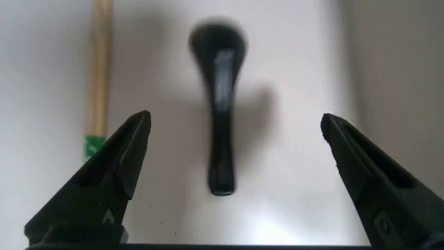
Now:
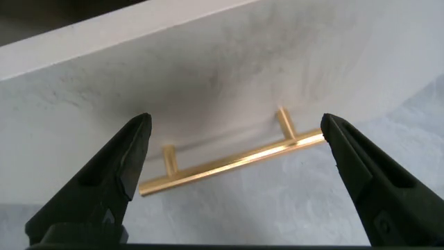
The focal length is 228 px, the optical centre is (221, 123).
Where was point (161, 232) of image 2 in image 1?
hidden
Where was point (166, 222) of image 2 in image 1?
hidden
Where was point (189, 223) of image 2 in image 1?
hidden
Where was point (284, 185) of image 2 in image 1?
hidden
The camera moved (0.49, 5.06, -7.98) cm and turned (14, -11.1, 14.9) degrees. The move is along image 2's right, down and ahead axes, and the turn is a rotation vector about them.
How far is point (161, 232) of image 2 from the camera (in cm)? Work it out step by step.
Match in image 1: hidden, so can't triangulate
Estimated depth ≈ 59.7 cm
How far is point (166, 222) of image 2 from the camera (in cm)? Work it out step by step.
Match in image 1: hidden, so can't triangulate
Estimated depth ≈ 59.6 cm
